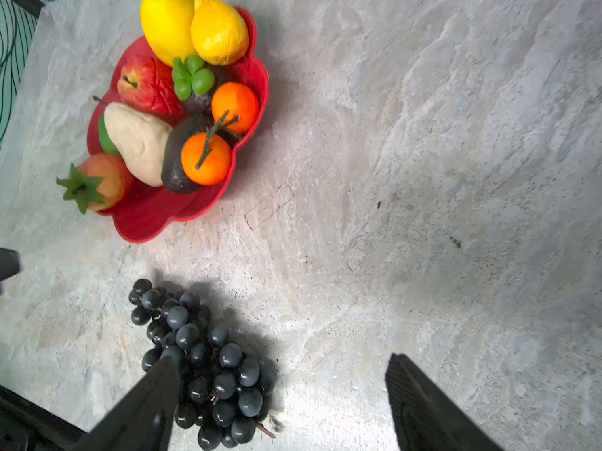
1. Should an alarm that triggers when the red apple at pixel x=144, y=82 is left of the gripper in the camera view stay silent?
no
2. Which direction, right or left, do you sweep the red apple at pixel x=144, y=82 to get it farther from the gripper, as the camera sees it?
left
